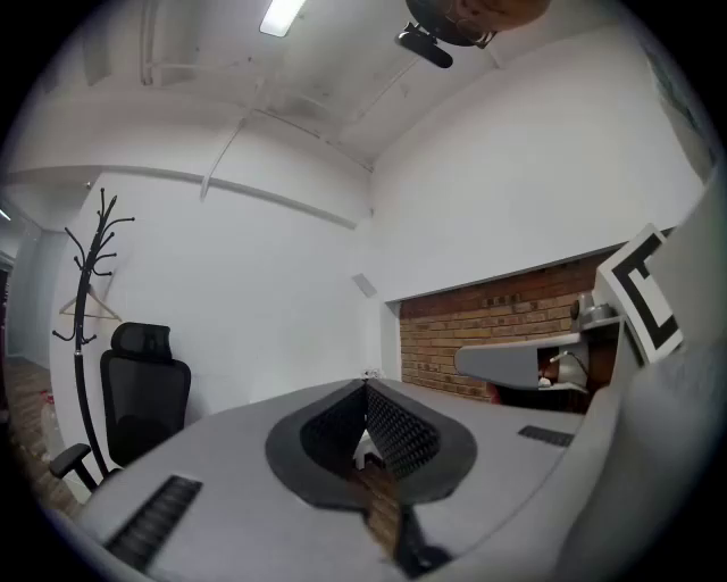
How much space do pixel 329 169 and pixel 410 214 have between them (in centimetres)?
103.2

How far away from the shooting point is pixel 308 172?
4.737ft

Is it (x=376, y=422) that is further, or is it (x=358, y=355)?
(x=358, y=355)

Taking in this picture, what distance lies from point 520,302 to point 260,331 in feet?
5.197

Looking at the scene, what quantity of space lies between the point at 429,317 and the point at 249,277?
1341mm

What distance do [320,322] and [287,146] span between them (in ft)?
5.845

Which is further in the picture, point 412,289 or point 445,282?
point 412,289

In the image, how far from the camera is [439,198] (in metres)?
1.195

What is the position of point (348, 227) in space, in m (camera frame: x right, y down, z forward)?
(-0.170, -0.619, 1.677)

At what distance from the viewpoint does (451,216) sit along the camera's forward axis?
109.8 centimetres

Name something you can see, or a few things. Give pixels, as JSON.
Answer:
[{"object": "black office chair", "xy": [141, 387]}, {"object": "coat rack", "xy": [84, 285]}]

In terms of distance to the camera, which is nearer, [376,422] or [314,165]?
[376,422]

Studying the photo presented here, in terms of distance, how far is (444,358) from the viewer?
109.6 cm

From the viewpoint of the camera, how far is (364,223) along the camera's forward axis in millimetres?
1606

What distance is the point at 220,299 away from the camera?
2.883ft

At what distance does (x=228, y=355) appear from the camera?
82.9 cm

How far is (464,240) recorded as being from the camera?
3.310 feet

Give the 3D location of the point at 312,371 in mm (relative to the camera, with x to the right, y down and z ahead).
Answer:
(-370, 589, 1121)
